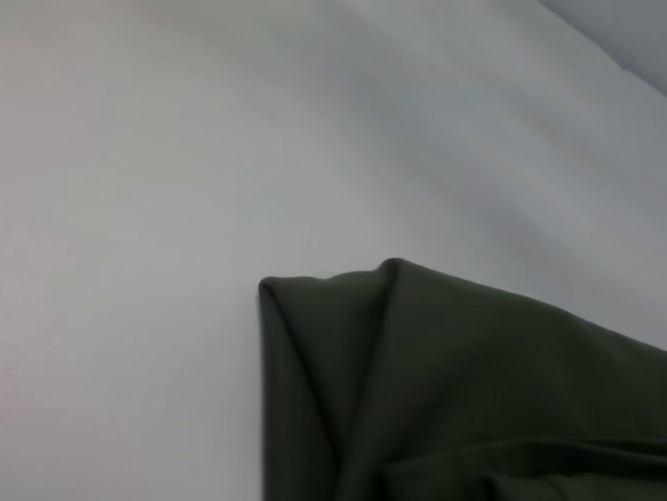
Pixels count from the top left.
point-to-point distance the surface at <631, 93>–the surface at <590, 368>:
497 millimetres
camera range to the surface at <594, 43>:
774 millimetres
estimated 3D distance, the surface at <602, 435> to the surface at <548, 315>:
64 millimetres
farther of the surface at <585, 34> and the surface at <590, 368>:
the surface at <585, 34>
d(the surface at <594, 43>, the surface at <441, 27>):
346 millimetres
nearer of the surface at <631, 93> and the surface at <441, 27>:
the surface at <441, 27>
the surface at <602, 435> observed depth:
308 millimetres
